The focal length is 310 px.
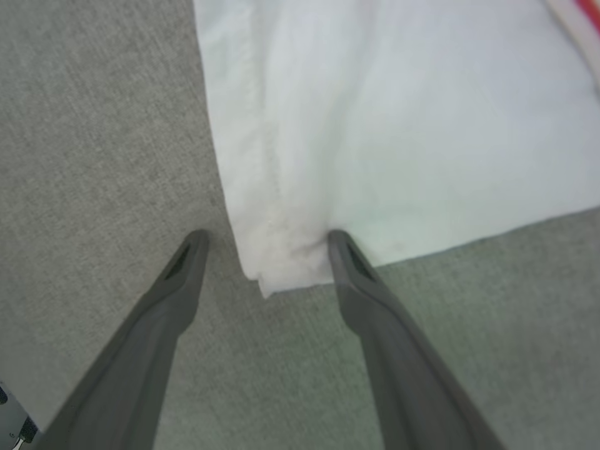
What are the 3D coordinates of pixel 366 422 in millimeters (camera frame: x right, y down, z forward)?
(24, 73, 116)

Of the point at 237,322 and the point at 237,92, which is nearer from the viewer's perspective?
the point at 237,92

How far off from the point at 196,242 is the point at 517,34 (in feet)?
0.356

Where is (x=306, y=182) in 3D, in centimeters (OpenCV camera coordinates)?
(0.2, -1.3, 9.2)

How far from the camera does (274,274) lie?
10.0 cm

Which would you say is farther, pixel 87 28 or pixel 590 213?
pixel 590 213

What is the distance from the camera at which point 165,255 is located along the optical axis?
10.0 centimetres

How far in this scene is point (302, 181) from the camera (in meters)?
0.092

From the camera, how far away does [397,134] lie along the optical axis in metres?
0.090

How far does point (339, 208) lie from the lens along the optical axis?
0.313 feet

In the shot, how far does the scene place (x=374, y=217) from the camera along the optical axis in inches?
3.80

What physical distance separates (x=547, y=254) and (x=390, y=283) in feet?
0.166

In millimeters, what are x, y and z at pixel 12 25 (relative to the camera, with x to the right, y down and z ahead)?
(-89, -63, 82)

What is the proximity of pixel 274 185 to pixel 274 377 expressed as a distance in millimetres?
70

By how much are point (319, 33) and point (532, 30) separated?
5.9cm

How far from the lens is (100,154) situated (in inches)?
3.60

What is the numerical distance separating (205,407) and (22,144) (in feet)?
0.379

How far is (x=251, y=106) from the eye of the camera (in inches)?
3.41

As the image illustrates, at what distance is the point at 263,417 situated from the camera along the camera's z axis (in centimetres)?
11.5

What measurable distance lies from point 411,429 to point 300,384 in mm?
59
